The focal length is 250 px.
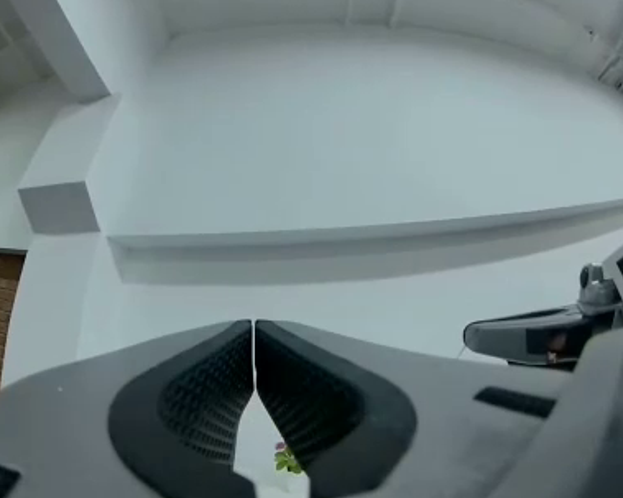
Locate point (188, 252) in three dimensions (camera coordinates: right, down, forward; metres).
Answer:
(-0.490, 0.026, 0.922)

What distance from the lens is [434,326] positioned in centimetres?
94.4

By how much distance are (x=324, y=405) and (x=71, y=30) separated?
1304 millimetres

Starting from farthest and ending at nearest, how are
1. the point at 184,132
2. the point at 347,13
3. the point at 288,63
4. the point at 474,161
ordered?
the point at 347,13 > the point at 288,63 > the point at 474,161 > the point at 184,132

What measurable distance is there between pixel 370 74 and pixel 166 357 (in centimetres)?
155.9

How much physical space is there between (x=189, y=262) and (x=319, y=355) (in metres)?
0.954

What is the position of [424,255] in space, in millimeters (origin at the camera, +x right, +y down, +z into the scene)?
(468, 36, 1032)

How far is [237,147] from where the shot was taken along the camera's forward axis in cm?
93.1

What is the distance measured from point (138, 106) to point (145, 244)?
772mm

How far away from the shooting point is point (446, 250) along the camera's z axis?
1.051 m

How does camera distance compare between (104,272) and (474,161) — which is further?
(474,161)

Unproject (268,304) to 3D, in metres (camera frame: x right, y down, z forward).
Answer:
(-0.150, 0.206, 0.903)

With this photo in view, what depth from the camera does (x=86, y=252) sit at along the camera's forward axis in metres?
0.682

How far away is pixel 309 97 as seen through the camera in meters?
1.078

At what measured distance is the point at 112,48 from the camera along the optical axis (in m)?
0.696

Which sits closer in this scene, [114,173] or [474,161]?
[114,173]

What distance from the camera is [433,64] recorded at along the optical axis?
1319 mm

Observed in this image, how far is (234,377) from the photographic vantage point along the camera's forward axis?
3.93 inches

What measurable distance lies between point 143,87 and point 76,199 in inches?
34.64

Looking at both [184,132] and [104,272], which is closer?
[104,272]

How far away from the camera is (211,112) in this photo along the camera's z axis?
99.0cm

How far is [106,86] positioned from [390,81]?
1486 millimetres

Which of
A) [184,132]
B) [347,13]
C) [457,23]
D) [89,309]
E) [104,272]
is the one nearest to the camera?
[89,309]
